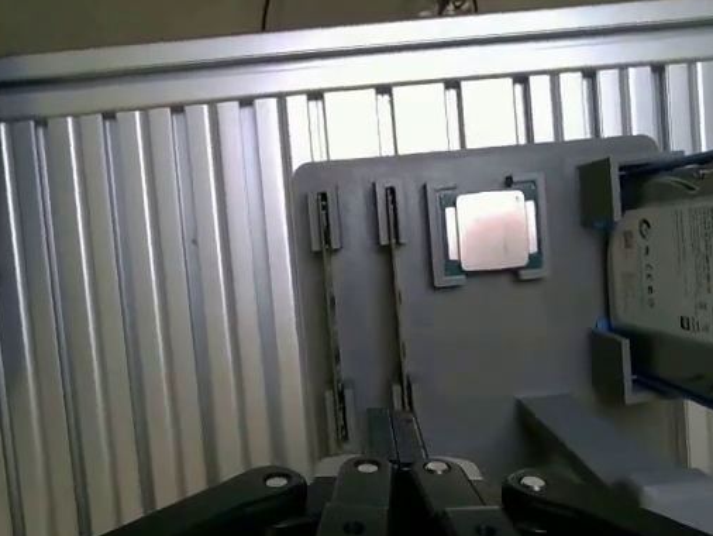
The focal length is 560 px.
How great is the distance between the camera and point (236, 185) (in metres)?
0.32

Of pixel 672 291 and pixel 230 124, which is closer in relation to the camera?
pixel 672 291

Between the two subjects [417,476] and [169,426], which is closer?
[417,476]

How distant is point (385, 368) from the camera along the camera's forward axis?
31.9cm

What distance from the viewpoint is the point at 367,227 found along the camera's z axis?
317 millimetres

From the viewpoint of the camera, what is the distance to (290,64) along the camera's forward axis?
12.82 inches

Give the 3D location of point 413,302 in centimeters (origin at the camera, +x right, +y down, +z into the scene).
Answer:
(3.2, 2.0, 31.9)

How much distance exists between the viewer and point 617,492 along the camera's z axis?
0.653ft

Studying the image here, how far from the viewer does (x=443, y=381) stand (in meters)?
0.32

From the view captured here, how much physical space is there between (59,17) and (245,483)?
4.451ft

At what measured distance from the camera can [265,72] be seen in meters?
0.32

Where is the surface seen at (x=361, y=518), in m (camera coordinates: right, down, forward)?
(0.001, 0.040, 0.088)

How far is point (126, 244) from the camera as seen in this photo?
326mm

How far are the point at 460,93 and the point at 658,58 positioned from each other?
0.388ft

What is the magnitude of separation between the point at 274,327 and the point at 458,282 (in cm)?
11.0

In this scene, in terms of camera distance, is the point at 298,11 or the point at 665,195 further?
the point at 298,11

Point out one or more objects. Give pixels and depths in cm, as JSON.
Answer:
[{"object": "silver processor chip", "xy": [491, 230], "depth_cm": 30.4}, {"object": "holder", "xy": [485, 358], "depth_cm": 32.0}, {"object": "hard drive", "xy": [702, 279], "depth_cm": 23.5}]

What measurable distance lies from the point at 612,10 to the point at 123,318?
1.112 ft
